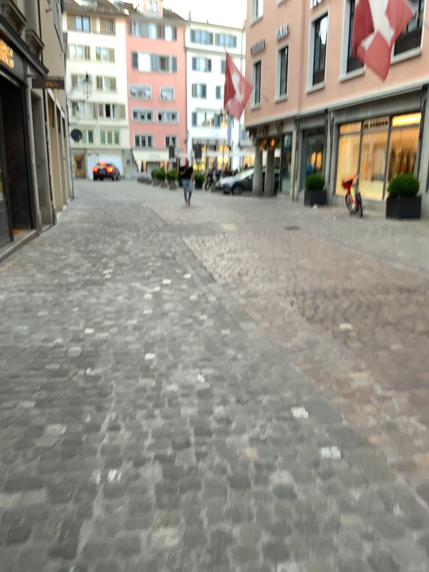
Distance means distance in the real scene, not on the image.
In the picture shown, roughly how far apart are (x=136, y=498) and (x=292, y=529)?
0.62 meters

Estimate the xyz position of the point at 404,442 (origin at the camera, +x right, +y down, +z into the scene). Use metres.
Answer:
(0.94, 0.80, 2.34)

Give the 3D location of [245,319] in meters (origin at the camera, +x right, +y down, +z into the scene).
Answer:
(0.29, 0.36, 4.27)

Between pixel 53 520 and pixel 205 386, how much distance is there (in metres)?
1.30

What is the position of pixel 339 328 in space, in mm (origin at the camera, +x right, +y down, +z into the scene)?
(1060, 410, 4020)

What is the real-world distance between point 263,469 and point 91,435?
2.81 ft

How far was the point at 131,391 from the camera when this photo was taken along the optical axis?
2.85 m

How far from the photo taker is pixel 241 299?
489 cm

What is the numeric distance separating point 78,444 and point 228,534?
89 cm

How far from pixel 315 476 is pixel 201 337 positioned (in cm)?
183

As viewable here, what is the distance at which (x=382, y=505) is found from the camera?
6.29 ft

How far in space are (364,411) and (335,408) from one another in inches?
6.1

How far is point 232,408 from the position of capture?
2.67 meters

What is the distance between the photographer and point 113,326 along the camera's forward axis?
3988mm

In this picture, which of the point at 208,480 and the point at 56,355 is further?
the point at 56,355

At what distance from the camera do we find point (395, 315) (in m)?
4.30

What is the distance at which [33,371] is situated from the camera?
309 centimetres

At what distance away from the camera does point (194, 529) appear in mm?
1745

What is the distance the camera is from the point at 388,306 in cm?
458
